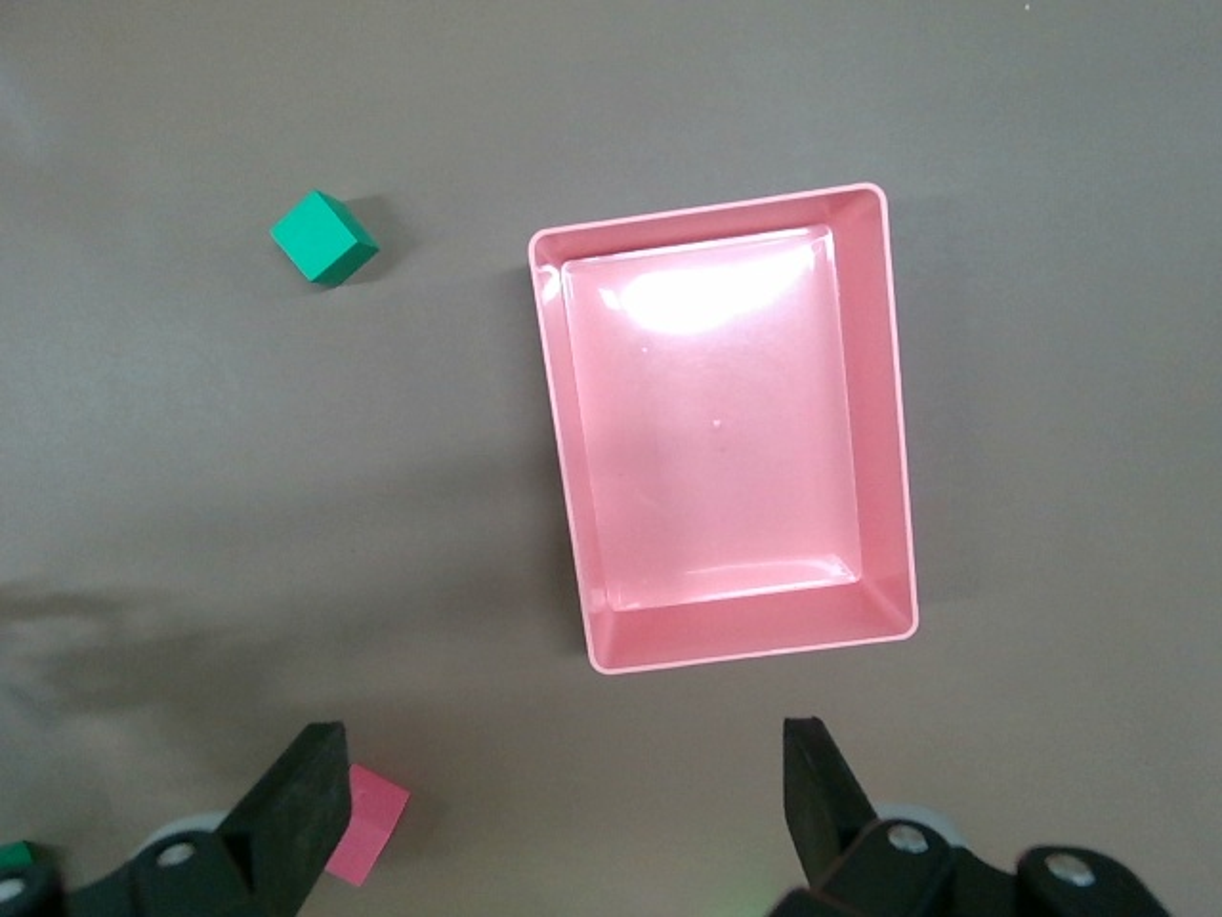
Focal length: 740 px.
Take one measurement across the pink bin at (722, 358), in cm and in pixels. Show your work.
Real size ≈ 32.4 cm
Opposite edges: (704, 208), (760, 653)
Apparent size = √((760 - 704)² + (653 - 208)²) = 449 px
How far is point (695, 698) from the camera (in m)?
0.652
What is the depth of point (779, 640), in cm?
55.5
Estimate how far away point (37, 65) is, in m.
0.583
